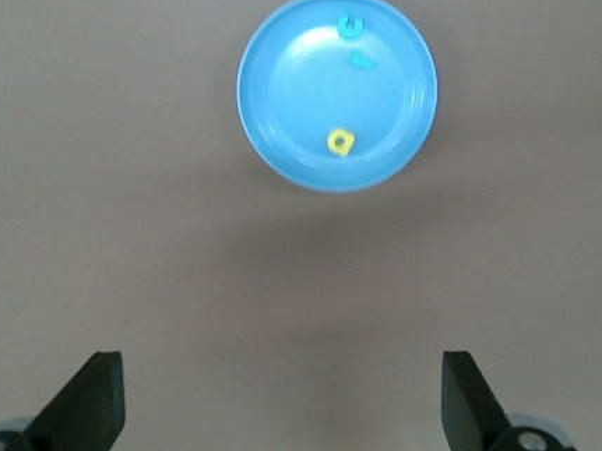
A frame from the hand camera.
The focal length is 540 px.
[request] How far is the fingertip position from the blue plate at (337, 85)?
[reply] 41.3 cm
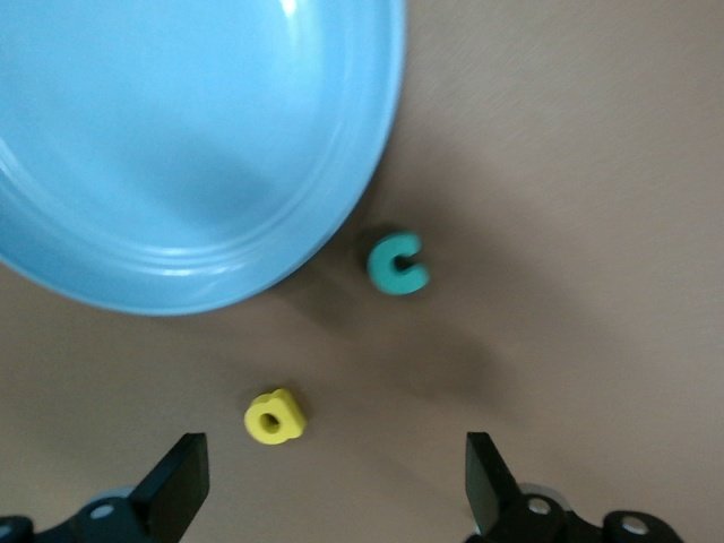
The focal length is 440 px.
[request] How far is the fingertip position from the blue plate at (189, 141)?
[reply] 13.0 cm
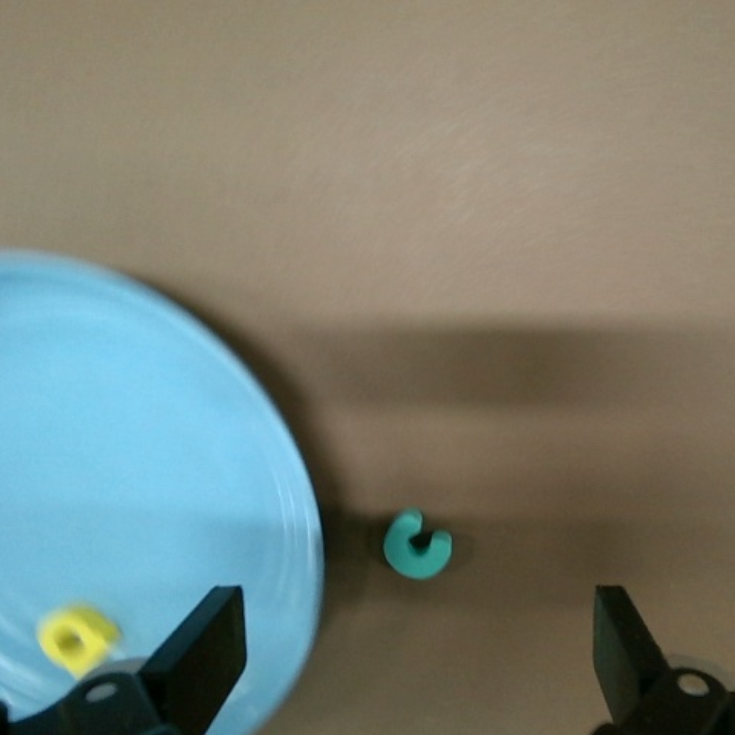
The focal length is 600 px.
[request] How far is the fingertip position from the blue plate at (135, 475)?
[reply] 12.8 cm
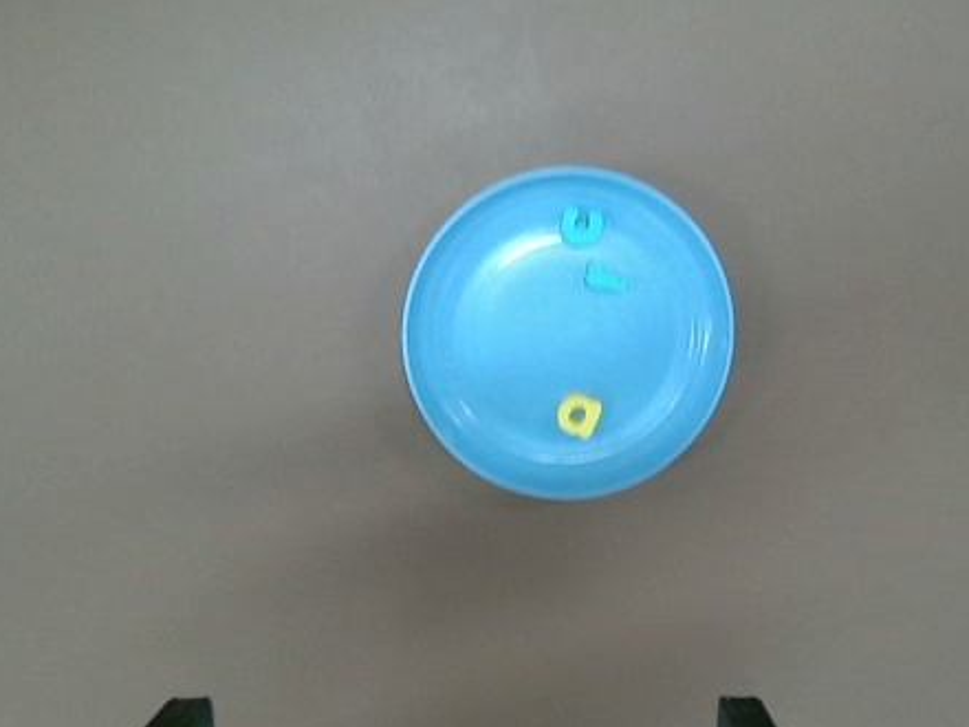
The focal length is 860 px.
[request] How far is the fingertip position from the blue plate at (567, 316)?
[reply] 38.0 cm
